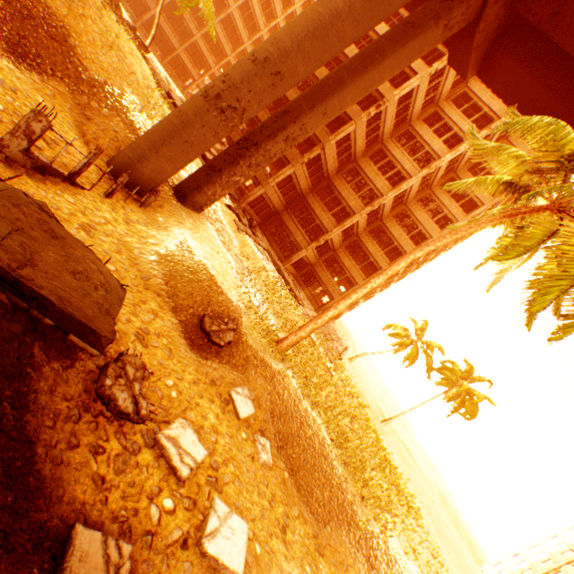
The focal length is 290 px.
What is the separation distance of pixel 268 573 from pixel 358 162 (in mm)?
29465

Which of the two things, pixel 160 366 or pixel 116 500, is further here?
pixel 160 366

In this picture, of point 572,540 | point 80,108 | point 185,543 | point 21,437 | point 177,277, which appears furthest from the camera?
point 572,540

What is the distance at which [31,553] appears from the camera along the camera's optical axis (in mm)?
2877

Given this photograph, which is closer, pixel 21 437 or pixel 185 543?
pixel 21 437

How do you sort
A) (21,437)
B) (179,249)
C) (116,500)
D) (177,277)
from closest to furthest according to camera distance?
(21,437), (116,500), (177,277), (179,249)

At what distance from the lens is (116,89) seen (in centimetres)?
1222

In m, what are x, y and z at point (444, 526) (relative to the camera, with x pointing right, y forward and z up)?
(18.12, 33.03, -27.61)

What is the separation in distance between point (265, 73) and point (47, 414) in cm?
1102

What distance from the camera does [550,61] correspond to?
13.2 meters

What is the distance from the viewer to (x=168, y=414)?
18.9 ft

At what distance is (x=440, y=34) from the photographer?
40.3 feet

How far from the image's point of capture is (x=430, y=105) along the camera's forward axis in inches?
1058

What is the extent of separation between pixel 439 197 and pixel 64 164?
32.3 meters

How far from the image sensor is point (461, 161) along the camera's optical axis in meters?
28.7

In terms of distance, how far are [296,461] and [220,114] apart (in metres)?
12.0

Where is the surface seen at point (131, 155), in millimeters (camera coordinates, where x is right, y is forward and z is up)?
(-5566, 10266, 4700)

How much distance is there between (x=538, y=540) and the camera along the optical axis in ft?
141

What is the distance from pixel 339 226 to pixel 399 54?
15.7m

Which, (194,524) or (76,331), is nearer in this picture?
(76,331)

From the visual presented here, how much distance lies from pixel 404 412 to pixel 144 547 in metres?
34.1

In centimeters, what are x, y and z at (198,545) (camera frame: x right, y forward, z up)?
(-137, 446, -403)

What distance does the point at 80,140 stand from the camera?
10156 millimetres
